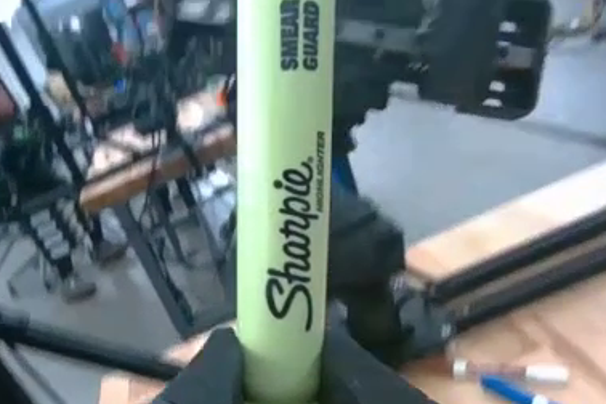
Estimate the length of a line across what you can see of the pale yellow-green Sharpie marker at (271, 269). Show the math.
Physical size ≈ 1.7 cm
Edge pixels: (236, 269), (328, 269)
Apparent size = 328 - 236 = 92 px
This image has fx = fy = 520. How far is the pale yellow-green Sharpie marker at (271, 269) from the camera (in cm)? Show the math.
Distance from the camera = focal length · physical size / apparent size = 520 · 1.7 / 92 = 9.6 cm
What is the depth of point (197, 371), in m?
0.085
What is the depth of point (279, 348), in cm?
9.5
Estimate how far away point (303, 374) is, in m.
0.096
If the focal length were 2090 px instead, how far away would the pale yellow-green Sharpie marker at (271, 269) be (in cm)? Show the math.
Distance from the camera = focal length · physical size / apparent size = 2090 · 1.7 / 92 = 38.6 cm
